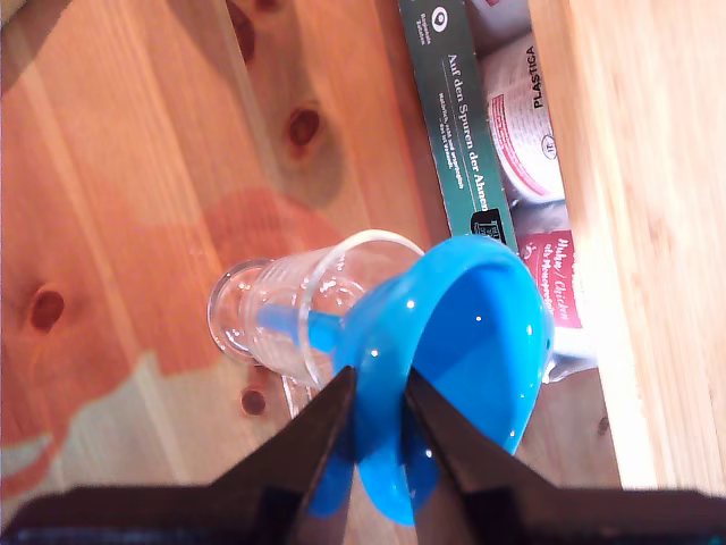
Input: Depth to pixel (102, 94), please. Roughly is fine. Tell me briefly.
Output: Estimated at 24 centimeters.
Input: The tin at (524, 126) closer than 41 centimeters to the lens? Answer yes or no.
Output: yes
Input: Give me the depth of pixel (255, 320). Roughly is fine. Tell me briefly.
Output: 22 centimeters.
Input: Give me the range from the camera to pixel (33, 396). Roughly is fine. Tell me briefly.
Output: Close to 22 centimeters.
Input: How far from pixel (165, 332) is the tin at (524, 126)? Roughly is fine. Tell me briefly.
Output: Looks like 21 centimeters.
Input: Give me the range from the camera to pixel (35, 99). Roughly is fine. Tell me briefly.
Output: Roughly 22 centimeters.
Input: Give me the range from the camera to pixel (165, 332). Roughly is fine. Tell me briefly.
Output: The depth is 25 centimeters.
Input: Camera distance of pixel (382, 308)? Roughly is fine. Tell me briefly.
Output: I'd estimate 12 centimeters.
